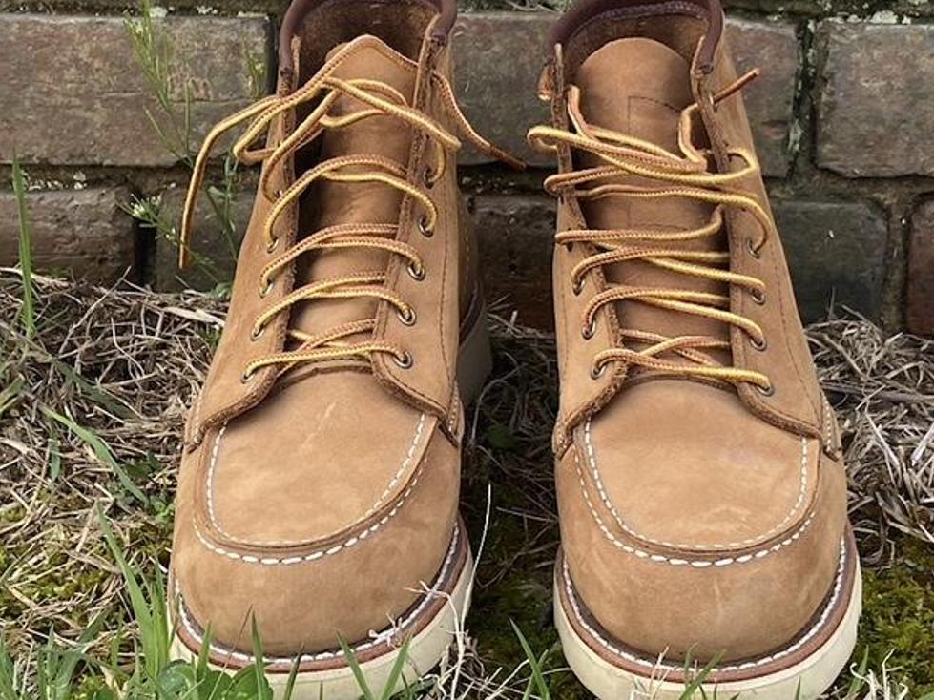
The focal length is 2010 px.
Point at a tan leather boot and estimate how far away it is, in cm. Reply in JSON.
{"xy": [342, 364], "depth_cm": 69.9}
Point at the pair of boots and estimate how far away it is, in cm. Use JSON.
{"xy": [413, 350], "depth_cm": 70.5}
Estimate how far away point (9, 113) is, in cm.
86.7
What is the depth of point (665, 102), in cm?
74.8
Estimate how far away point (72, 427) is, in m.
0.779
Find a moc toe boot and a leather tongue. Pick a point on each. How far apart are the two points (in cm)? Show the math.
Moc toe boot: at (683, 384), depth: about 69.5 cm
Leather tongue: at (649, 116), depth: about 74.4 cm
Difference in the image plane: about 9.8 cm
Depth difference = 74.4 - 69.5 = 4.9 cm
Distance = sqrt(difference in the image plane^2 + depth difference^2) = sqrt(9.8^2 + 4.9^2) = 11.0 cm
